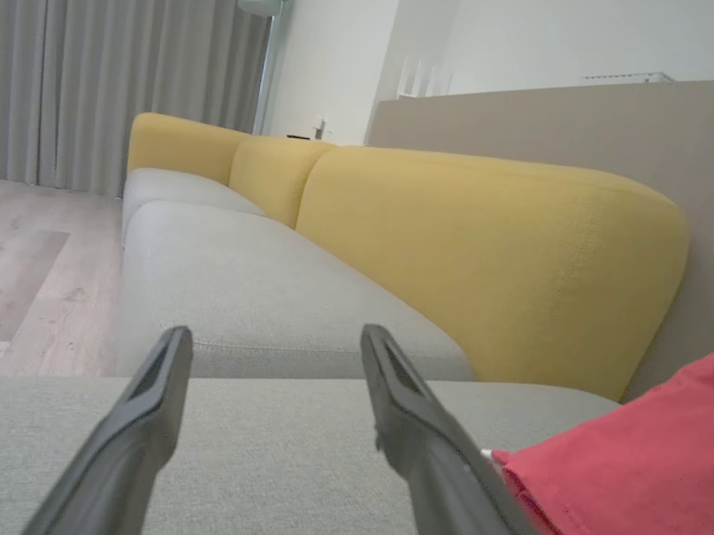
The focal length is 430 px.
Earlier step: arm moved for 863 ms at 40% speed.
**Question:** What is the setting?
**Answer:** A room with a long sofa

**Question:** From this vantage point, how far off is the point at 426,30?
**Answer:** 6.3 ft

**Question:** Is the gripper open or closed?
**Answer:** The gripper is open.

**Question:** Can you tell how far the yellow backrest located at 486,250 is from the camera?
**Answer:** 2.8 ft

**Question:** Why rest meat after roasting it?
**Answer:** Resting lets the juices settle, so less runs out when the meat is cut.

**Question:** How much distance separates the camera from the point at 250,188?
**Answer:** 7.2 ft

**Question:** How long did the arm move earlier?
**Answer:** 863 ms

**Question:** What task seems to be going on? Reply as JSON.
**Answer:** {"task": "unclear, possibly handling the red cloth"}

